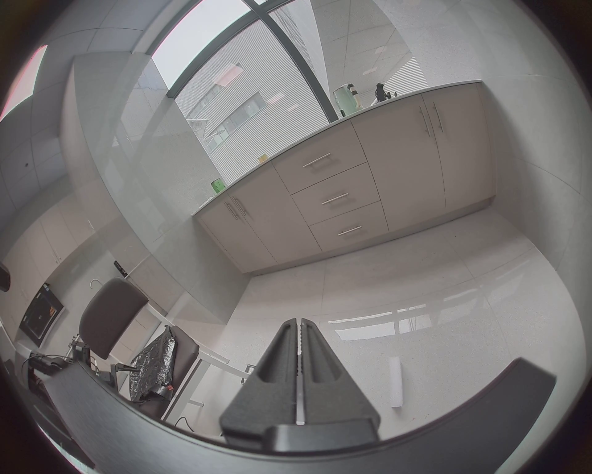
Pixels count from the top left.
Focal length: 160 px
How much further from the lens than pixel <265, 177> is pixel <180, 298>? (Unit: m)
Answer: 0.195
How much further from the lens than pixel <430, 265> is pixel <414, 234>? (Unit: m)
Answer: 0.226
How much further from the lens than pixel <421, 166> is pixel <249, 266>? (Unit: m)
Answer: 0.705
Where along the depth axis is pixel <366, 284>, counting from the camera? (Unit: m)
Answer: 0.821
How far do you reckon pixel <180, 298> is from pixel <366, 284>? (Unit: m)
Answer: 1.349
Please estimate how far pixel <414, 234> lies from pixel <430, 265>. (Unit: m)
Answer: 0.290
Pixel <249, 266> and pixel <265, 177>: distance? (Unit: m)
Answer: 0.785
